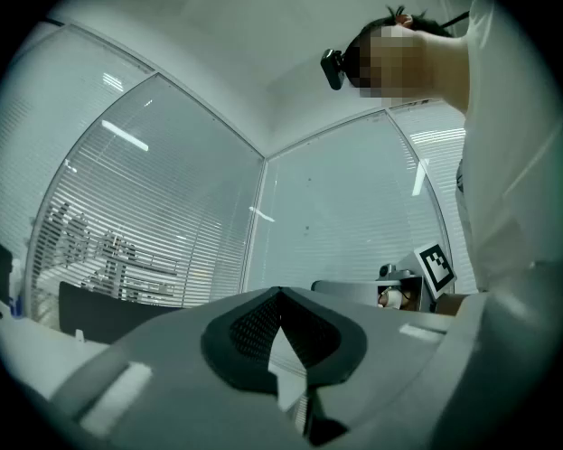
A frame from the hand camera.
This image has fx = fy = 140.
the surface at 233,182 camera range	100 centimetres.
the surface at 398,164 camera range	59 centimetres.
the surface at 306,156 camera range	103 centimetres.
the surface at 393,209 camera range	55 centimetres.
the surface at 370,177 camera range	67 centimetres.
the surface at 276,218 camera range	100 centimetres.
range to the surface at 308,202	87 centimetres.
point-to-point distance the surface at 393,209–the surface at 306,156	76 centimetres.
